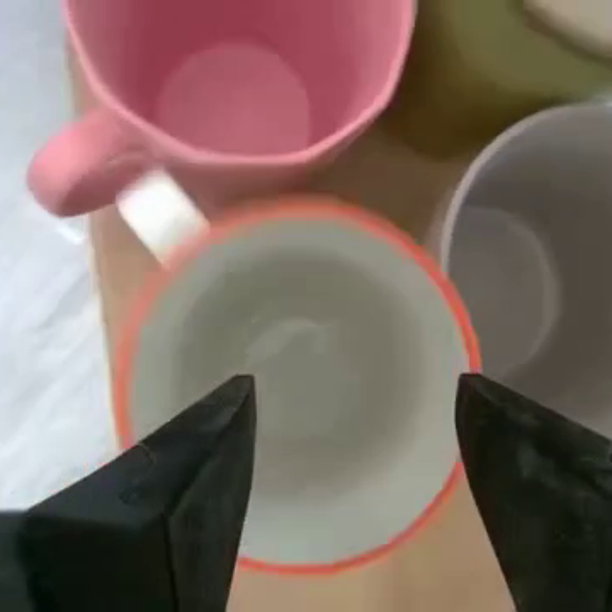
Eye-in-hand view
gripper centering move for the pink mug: 3.7 cm left and 6.6 cm up
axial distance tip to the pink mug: 13.9 cm
